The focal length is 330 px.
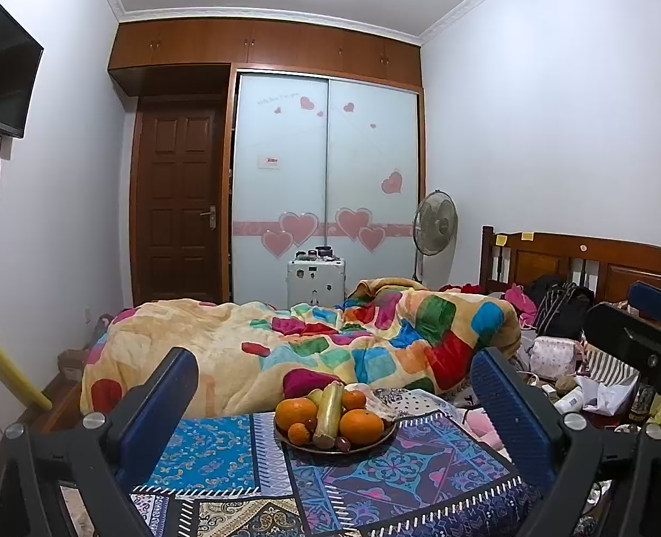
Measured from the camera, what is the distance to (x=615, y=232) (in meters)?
1.018

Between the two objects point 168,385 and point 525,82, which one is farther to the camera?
point 525,82

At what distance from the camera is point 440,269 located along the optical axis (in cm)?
233.5

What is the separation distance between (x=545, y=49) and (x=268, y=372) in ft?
6.397

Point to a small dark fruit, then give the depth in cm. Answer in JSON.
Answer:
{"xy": [343, 443], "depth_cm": 40.9}

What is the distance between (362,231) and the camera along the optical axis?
2.472m

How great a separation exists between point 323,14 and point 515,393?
2854 mm

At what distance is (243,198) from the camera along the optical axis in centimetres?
224.4

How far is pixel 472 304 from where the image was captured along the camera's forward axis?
89.9 cm

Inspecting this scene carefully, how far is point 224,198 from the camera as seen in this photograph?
2163mm

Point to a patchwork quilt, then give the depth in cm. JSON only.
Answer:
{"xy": [335, 345], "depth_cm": 94.6}

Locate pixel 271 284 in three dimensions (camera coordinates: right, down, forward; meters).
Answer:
(-0.419, 0.117, 2.354)

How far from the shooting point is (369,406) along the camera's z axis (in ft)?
1.611

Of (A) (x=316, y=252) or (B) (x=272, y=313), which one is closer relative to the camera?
(B) (x=272, y=313)

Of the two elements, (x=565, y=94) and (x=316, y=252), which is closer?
(x=565, y=94)

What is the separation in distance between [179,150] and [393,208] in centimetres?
191.0

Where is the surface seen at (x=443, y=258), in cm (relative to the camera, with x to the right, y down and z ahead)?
(81.1, -6.7, 230.2)

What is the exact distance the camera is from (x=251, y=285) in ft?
7.619

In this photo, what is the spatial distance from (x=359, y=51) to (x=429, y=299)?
2.211m
